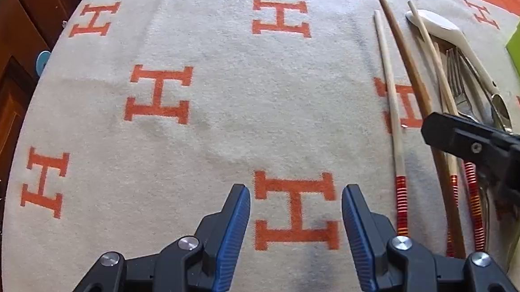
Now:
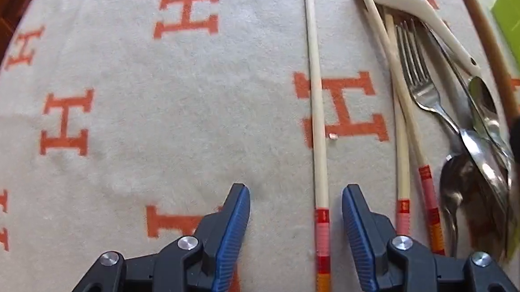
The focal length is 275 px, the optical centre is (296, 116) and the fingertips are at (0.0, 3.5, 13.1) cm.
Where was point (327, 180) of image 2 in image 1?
[404, 157]
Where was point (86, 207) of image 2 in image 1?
[185, 172]
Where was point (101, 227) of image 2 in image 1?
[204, 191]
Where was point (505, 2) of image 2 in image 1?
[518, 40]
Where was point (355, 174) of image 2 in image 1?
[420, 156]
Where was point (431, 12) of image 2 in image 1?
[466, 43]
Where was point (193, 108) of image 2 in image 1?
[297, 94]
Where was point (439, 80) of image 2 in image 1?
[470, 95]
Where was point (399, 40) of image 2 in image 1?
[443, 62]
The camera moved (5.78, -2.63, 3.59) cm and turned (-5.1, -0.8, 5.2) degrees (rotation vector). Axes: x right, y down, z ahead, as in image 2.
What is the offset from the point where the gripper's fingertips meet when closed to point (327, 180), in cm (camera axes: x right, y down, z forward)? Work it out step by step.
In image 1: (404, 157)
Lens distortion: too large to triangulate
Depth by eye: about 13.3 cm
Right of the camera = (x - centre x) * depth / focal length = (327 - 296) * 13.3 / 275 = 1.5 cm
Down from the camera = (y - centre y) * depth / focal length = (180 - 116) * 13.3 / 275 = 3.1 cm
Offset = (right, down, depth) - fingertips = (1.5, 3.1, 13.3) - (0.0, 3.5, 13.1) = (1.5, -0.4, 0.2) cm
Is that point where the fingertips would close? yes
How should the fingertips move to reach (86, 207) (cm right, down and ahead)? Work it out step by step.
In image 1: (185, 172)
Lens distortion: too large to triangulate
Depth by eye: about 11.4 cm
Right of the camera: about -11.8 cm
Down from the camera: about 5.1 cm
Offset = (right, down, depth) - fingertips = (-11.8, 5.1, 11.4) - (0.0, 3.5, 13.1) = (-11.8, 1.6, -1.7) cm
Is that point where the fingertips would close? no
